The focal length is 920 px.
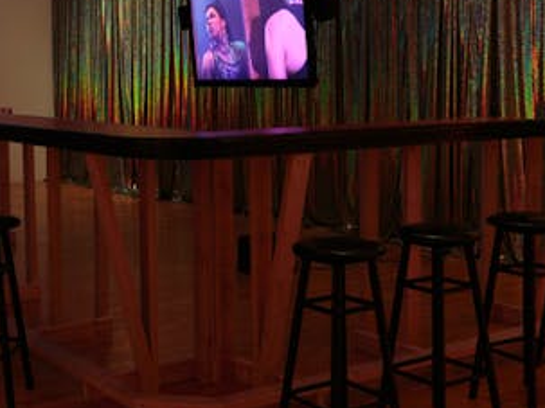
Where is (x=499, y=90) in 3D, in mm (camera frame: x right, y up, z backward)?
(1334, 676, -5618)

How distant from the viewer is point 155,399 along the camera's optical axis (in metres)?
3.05

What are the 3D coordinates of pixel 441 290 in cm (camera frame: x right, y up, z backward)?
(53, -27, -301)

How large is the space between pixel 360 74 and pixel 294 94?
68cm

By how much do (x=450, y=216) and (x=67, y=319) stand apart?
2678 millimetres

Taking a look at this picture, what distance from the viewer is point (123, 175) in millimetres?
9243

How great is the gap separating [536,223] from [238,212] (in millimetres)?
4501

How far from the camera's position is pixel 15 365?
374 centimetres

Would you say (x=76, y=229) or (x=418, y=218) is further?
(x=76, y=229)

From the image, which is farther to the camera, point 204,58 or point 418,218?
point 204,58

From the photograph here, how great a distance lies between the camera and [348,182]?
263 inches

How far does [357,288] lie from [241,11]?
1.92 m

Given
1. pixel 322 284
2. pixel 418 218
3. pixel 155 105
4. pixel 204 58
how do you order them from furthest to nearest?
1. pixel 155 105
2. pixel 204 58
3. pixel 322 284
4. pixel 418 218

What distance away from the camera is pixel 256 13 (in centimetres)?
572

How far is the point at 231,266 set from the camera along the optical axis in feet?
11.2

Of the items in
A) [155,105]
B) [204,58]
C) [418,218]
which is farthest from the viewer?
[155,105]

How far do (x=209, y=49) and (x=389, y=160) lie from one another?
142 cm

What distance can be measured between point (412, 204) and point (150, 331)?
3.91ft

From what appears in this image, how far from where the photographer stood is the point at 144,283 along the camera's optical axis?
10.9 feet

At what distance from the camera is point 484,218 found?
424 centimetres

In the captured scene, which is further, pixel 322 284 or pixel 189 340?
pixel 322 284

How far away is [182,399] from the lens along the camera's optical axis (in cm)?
307

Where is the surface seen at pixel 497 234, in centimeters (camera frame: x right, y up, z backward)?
(86, -11, -369)
